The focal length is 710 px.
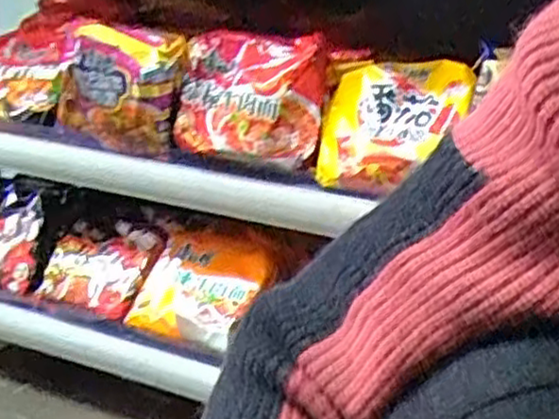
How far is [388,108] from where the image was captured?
63.0 centimetres

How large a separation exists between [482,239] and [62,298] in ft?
2.074

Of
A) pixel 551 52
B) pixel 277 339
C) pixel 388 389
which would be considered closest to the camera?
pixel 551 52

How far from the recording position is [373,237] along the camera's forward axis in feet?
0.960

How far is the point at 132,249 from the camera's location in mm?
800

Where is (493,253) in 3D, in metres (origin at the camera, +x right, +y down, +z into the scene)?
(0.077, 0.016, 0.257)

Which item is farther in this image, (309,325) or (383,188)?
(383,188)

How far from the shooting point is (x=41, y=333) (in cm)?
80.3

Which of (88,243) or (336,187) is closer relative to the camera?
(336,187)

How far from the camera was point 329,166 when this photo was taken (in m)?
0.657

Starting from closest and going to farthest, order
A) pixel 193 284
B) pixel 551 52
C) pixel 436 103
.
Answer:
pixel 551 52 < pixel 436 103 < pixel 193 284

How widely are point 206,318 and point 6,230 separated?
28.1 cm

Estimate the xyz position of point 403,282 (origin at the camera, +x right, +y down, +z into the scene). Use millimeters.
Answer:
(47, 28, 271)

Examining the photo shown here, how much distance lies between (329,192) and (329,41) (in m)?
0.142

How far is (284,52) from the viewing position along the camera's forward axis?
674mm

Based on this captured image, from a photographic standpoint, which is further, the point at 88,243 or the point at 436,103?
the point at 88,243

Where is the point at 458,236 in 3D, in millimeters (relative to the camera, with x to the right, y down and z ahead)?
(66, 10, 264)

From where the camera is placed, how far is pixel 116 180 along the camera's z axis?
745mm

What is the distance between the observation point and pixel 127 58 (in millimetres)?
676

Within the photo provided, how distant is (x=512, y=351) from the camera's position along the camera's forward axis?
0.254 m

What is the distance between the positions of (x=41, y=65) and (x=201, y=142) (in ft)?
0.788

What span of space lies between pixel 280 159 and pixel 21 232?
362mm

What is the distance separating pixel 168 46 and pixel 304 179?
0.597 ft
